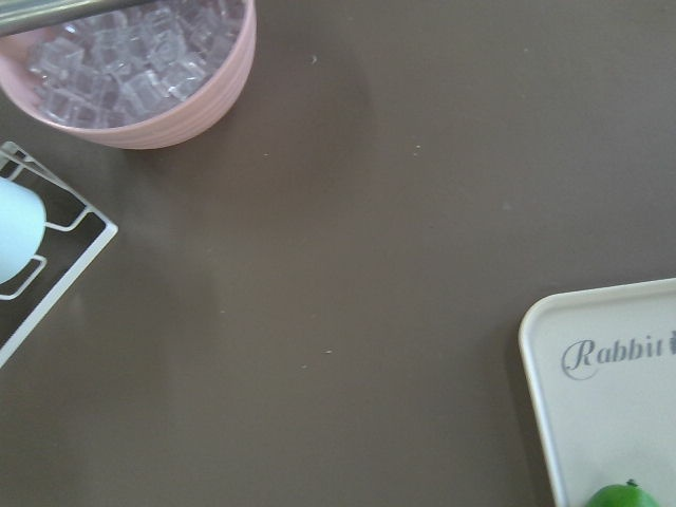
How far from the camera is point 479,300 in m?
0.374

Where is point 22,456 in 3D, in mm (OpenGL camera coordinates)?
(-248, -157, -383)

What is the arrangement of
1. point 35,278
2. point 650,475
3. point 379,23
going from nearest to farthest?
point 650,475, point 35,278, point 379,23

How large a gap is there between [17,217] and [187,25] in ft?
0.627

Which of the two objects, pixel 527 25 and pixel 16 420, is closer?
pixel 16 420

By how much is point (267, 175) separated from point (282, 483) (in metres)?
0.241

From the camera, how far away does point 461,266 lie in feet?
1.251

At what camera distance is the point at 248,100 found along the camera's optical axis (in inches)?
16.96

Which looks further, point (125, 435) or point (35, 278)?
point (35, 278)

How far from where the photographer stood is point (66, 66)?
1.230ft

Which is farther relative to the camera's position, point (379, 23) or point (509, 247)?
point (379, 23)

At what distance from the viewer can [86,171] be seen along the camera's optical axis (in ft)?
1.415

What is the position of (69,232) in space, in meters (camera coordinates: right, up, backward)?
(-0.228, 0.020, -0.415)

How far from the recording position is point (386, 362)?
37.1 centimetres

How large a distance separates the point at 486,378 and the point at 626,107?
24.7 cm

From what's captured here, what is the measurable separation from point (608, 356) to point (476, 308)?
98 millimetres

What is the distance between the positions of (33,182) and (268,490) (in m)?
0.324

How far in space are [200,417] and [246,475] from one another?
0.183 feet

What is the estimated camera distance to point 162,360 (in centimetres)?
38.8

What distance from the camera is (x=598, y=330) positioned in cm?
36.0

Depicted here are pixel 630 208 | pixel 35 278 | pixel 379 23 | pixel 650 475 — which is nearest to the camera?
pixel 650 475

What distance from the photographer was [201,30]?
38.0 cm

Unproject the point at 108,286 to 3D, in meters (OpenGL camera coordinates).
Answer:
(-0.190, -0.025, -0.406)
